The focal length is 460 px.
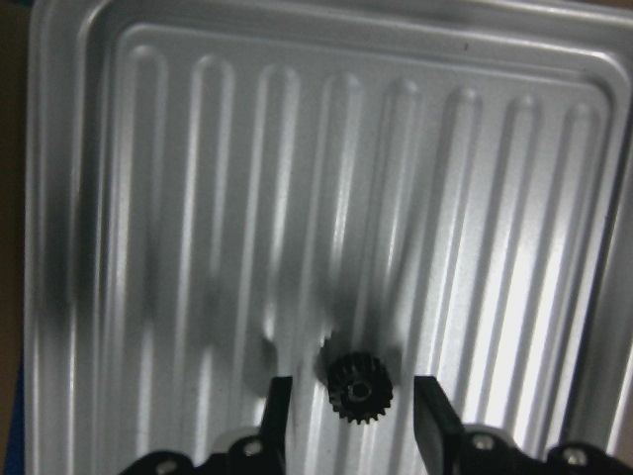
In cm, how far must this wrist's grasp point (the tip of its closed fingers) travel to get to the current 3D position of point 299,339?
2.9

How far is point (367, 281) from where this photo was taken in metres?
0.159

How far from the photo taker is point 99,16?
0.137 meters

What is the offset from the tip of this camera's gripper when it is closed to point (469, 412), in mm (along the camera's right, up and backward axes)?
(44, -7, -9)

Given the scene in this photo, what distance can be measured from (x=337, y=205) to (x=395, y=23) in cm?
6.0

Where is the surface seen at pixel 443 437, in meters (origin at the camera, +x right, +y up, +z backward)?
(0.034, -0.054, -0.125)

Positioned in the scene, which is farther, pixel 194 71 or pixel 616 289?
pixel 616 289

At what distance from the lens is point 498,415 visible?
170 mm

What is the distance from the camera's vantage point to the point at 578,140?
0.155m

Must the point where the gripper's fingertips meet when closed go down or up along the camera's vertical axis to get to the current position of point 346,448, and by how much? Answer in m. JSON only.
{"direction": "down", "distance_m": 0.020}

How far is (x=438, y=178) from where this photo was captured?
15.4 centimetres

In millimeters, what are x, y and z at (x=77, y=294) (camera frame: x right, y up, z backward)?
(-79, -19, -151)

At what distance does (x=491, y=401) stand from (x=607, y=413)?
0.142 ft

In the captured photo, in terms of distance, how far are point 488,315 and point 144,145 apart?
13.0 cm

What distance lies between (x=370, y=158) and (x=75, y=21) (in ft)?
0.320

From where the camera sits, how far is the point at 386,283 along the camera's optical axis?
15.9cm

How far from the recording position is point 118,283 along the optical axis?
0.502ft

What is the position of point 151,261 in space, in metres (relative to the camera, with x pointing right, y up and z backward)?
(-0.055, -0.008, -0.153)

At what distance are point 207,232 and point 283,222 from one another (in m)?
0.025

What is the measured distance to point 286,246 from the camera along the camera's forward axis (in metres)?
0.155

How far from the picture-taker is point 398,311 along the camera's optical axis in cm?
16.1

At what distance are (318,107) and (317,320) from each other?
0.235 feet

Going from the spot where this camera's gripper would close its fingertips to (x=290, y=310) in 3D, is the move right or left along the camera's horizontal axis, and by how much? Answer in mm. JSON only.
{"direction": "left", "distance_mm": 22}

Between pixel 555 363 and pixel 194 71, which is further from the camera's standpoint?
pixel 555 363
